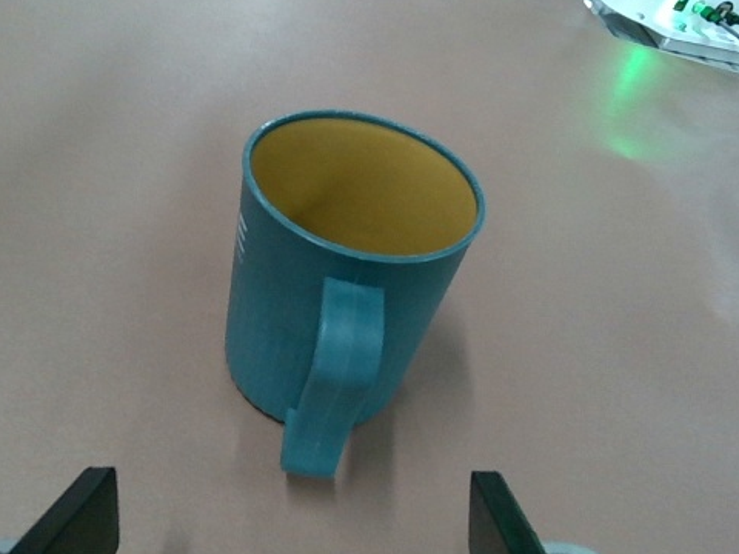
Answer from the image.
distance from camera to pixel (704, 310)? Answer: 348 mm
What's the distance to the cup at (345, 290) from the camera position? Answer: 167 mm
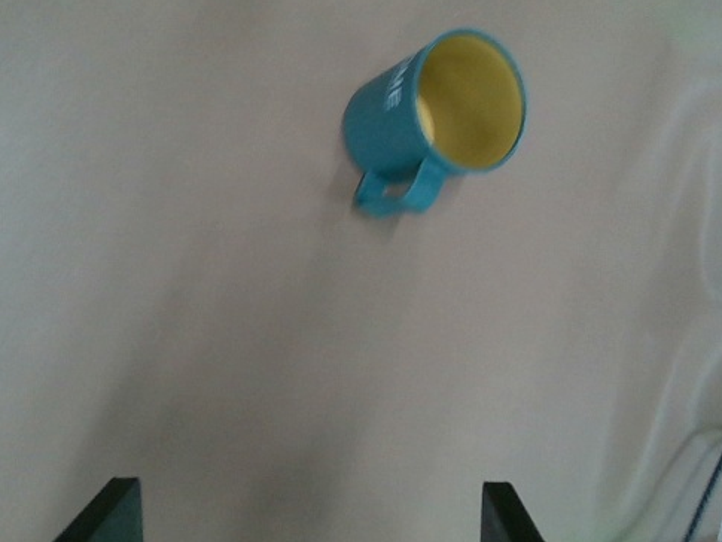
distance from camera to pixel (60, 5)? Answer: 308 mm
What's the distance to the cup at (436, 118) from the camera position? Answer: 389 mm
